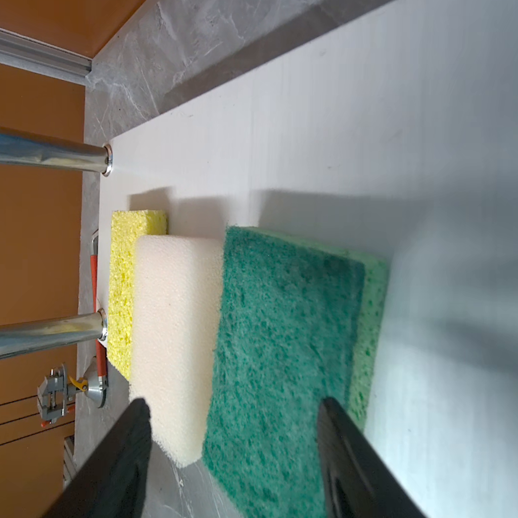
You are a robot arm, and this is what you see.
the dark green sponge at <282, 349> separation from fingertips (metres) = 0.037
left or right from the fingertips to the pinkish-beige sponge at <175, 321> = left
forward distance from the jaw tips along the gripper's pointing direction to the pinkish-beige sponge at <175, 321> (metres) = 0.082
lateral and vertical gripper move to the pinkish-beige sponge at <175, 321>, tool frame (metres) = left by 0.034, then down by 0.040
